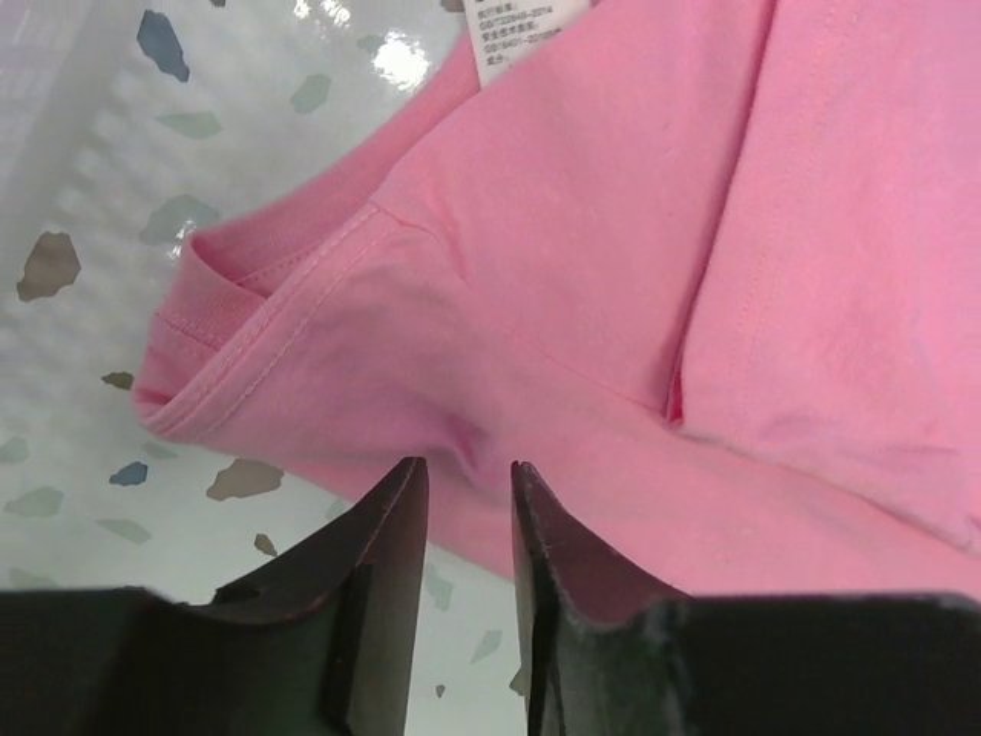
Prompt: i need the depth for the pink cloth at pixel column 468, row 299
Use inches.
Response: approx. 6.3 inches

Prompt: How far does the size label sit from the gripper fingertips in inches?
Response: approx. 4.4 inches

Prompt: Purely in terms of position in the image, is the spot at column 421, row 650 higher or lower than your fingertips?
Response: lower

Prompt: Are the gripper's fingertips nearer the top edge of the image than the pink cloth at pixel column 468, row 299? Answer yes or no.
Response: no

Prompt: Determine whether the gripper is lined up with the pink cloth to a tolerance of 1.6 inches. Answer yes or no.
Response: yes

